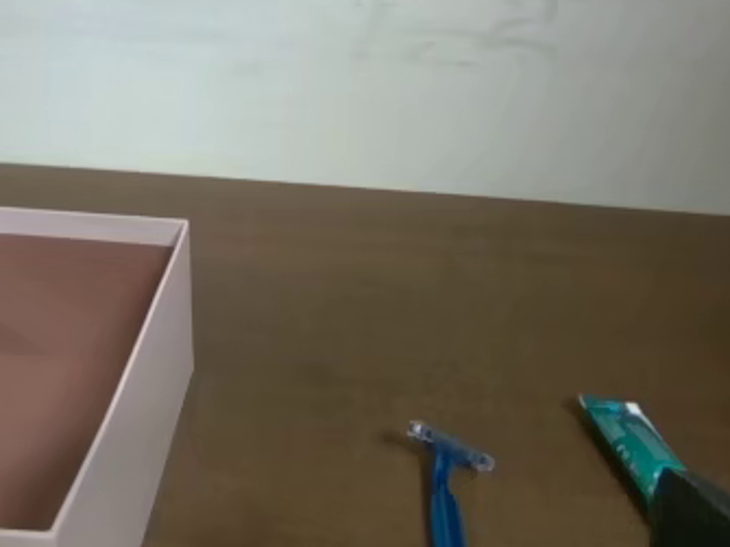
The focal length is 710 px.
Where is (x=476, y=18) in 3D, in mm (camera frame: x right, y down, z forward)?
(85, -199, 562)

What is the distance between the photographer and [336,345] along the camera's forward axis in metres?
0.42

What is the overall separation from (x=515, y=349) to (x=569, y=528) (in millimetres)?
133

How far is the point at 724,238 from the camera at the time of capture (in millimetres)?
609

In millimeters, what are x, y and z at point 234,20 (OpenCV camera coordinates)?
(-106, -203, 555)

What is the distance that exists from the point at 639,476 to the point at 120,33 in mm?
484

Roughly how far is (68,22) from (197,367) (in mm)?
338

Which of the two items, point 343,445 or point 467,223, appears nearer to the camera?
point 343,445

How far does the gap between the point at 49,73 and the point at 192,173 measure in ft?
0.49

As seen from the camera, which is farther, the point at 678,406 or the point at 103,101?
the point at 103,101

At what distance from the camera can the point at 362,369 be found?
0.41 meters

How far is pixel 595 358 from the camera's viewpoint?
441mm

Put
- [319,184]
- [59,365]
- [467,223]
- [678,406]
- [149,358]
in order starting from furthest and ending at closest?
[319,184] → [467,223] → [678,406] → [59,365] → [149,358]

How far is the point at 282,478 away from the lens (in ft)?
1.08

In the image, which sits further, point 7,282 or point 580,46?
point 580,46

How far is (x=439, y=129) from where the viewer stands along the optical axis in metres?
0.61

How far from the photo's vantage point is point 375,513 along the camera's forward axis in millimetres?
318

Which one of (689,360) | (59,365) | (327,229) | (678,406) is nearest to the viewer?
(59,365)

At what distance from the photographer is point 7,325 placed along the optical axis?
37.4 cm

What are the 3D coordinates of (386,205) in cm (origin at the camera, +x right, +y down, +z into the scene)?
(1.6, -5.7, 60.5)

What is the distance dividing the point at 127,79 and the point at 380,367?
344 mm

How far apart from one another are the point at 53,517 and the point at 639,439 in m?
0.27

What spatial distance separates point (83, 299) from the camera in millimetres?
358
